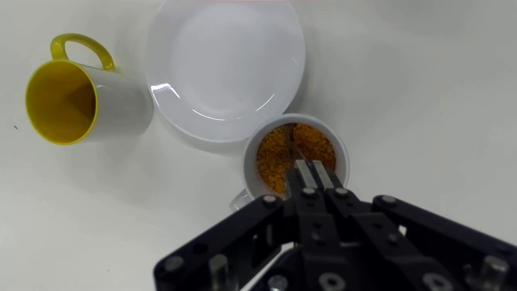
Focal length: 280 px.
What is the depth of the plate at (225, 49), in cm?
34.4
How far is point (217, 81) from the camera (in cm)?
33.0
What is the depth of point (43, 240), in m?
0.397
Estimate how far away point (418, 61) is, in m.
0.291
